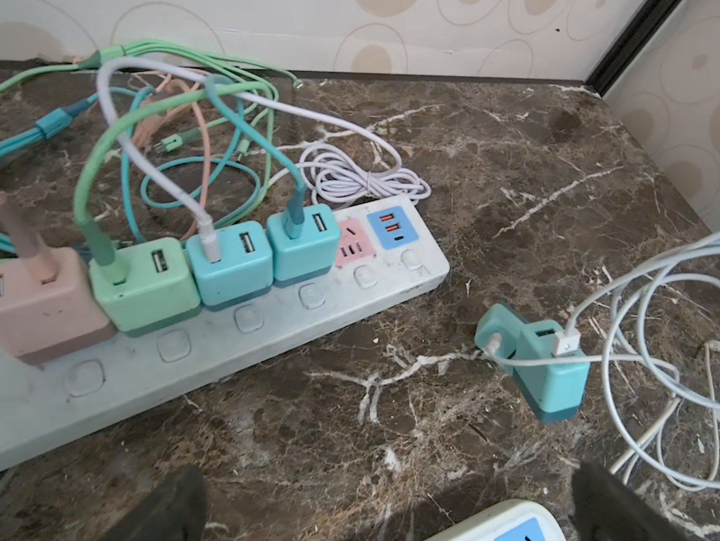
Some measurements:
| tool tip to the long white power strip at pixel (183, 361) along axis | 0.102 meters |
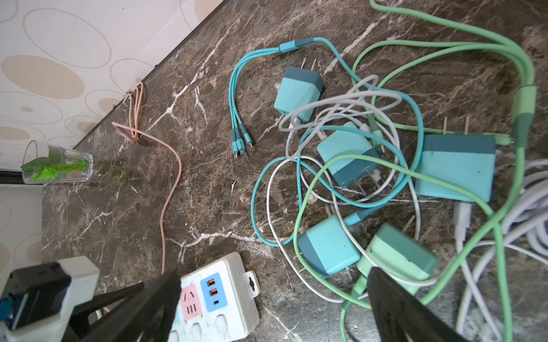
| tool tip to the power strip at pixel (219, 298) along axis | 0.070 meters |
